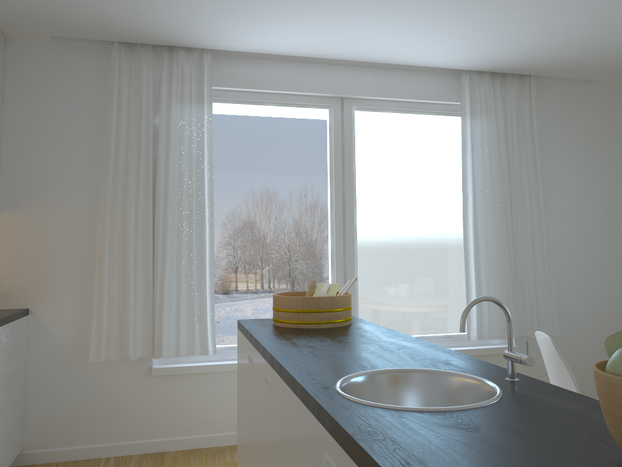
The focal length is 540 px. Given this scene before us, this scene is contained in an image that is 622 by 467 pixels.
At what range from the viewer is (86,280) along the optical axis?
3.55 m

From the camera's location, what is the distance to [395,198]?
4206mm

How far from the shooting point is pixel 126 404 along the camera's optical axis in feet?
11.8

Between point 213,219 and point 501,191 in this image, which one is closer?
point 213,219

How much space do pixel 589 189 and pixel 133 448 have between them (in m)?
4.02

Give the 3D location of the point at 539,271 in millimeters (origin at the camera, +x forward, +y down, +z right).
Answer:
(4303, 295, 1807)

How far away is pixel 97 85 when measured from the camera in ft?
11.8

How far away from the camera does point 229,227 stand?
388 centimetres

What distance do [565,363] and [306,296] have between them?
1195 millimetres

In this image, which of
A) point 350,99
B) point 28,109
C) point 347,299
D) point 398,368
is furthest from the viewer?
point 350,99

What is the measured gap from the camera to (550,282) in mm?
4321

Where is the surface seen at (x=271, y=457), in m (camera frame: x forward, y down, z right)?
(1.80, 0.72, -0.13)

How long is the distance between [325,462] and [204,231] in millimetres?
2646

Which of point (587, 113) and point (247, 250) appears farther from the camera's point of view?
point (587, 113)

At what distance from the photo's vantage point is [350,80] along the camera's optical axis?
4050 millimetres

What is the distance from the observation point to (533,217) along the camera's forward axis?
4323 millimetres

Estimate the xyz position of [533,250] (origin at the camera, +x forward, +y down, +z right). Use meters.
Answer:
(4.27, 0.14, 1.75)

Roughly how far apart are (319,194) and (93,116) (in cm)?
167

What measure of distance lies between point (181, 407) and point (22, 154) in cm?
195

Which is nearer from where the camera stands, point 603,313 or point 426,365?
point 426,365

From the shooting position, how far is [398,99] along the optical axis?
4.15 m

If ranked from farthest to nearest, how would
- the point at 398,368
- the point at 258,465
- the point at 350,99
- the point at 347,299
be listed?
the point at 350,99 → the point at 347,299 → the point at 258,465 → the point at 398,368

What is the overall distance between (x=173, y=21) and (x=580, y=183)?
11.4 feet
